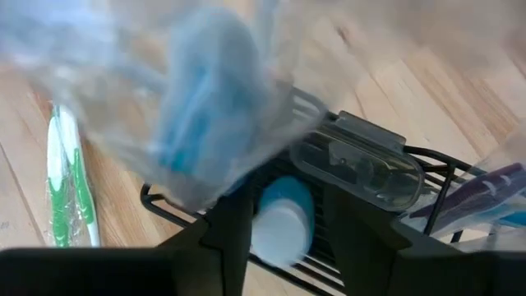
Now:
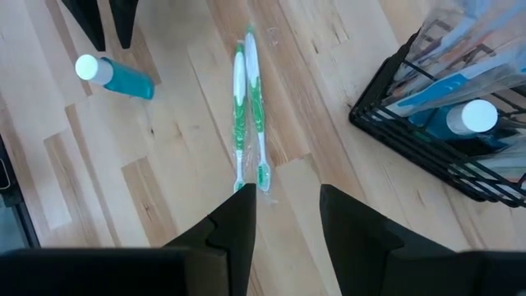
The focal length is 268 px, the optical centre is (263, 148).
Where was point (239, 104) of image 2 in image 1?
[56, 188]
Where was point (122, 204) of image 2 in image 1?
out of view
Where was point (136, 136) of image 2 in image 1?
out of view
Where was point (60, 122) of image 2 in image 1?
out of view
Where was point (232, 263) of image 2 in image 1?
on the gripper
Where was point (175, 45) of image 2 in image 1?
out of view
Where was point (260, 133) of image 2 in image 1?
[91, 224]
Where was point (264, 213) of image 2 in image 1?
out of view
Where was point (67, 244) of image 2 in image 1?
out of view
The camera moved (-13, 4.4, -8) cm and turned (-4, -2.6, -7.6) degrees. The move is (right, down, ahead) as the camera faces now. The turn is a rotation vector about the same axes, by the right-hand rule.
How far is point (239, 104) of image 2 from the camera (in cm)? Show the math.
Same point in image 1: (56, 188)
Lens distortion: small
With the camera's turn undone = (56, 188) rotated by (4, 2.6, 7.6) degrees = (73, 142)
Parallax in x = 73 − 239 = -166 px
Pixels from centre = 73 − 263 = -190 px
Depth = (focal length × move right − pixels from centre × move ahead) / parallax = (268 × (-13) − (-190) × (-8)) / (-166) = (-3484 − 1520) / (-166) = -5004 / (-166) = 30.1 cm
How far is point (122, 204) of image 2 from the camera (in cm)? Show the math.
Same point in image 1: out of view, so can't triangulate
Depth by eye ≈ 32.7 cm
